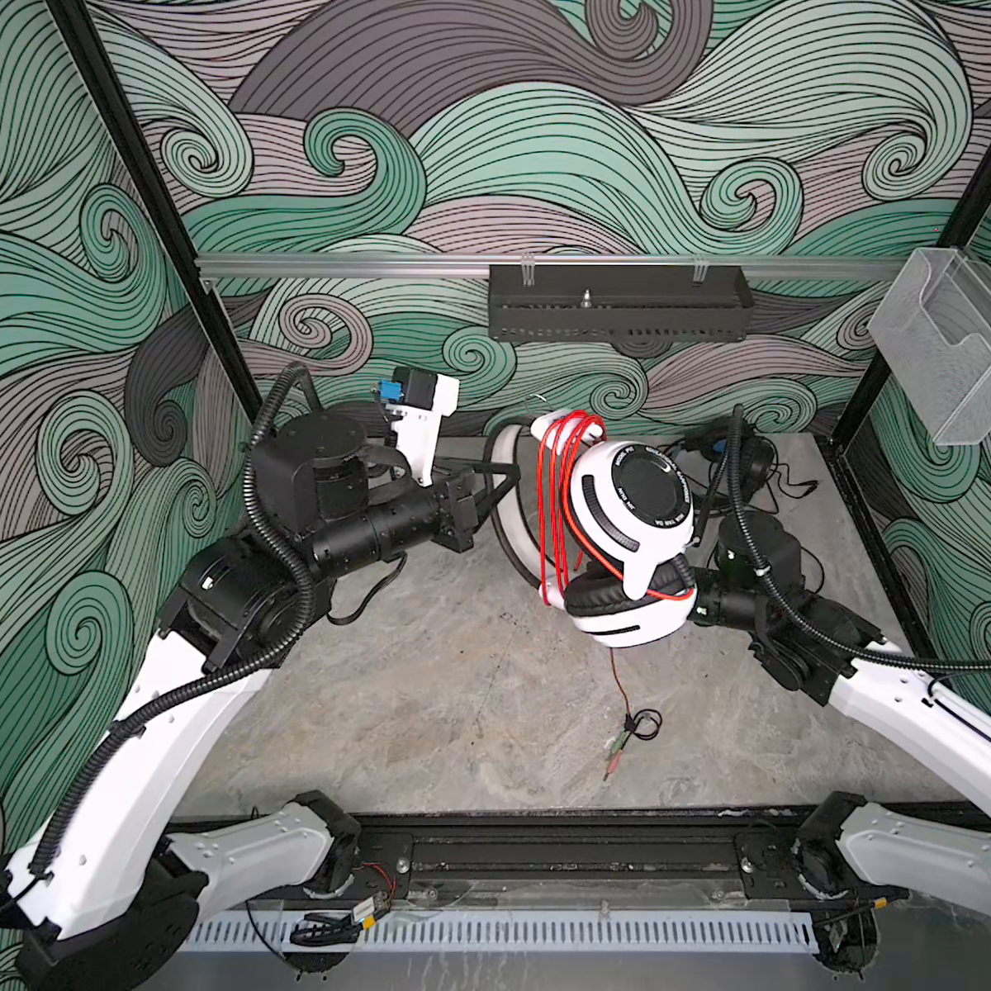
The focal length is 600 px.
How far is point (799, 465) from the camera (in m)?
1.223
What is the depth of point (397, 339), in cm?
112.0
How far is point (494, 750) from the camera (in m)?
0.845
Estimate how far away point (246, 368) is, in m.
1.142
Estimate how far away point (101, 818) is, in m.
0.362
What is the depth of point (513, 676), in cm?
91.7
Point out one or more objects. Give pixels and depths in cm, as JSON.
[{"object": "black headphone cable", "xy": [813, 485], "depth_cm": 117.6}, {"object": "black perforated metal tray", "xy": [653, 304], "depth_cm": 98.9}, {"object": "black base rail", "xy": [763, 852], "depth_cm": 75.1}]
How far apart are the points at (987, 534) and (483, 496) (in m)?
0.816
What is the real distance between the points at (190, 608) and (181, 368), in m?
0.745
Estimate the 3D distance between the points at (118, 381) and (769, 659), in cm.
89.0
